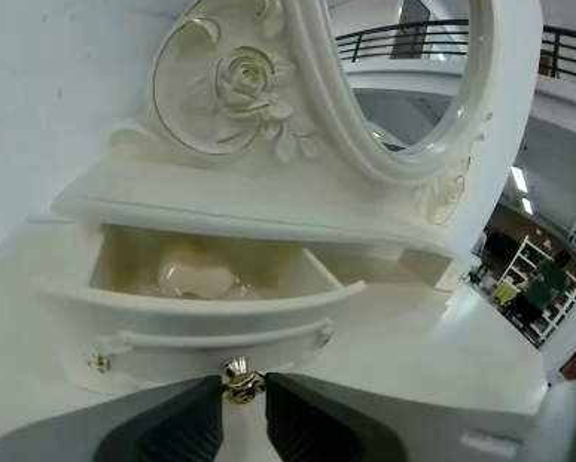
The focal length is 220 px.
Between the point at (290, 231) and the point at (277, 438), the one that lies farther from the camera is the point at (290, 231).
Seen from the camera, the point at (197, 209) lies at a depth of 13.2 cm.
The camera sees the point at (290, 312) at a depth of 11.2 cm.
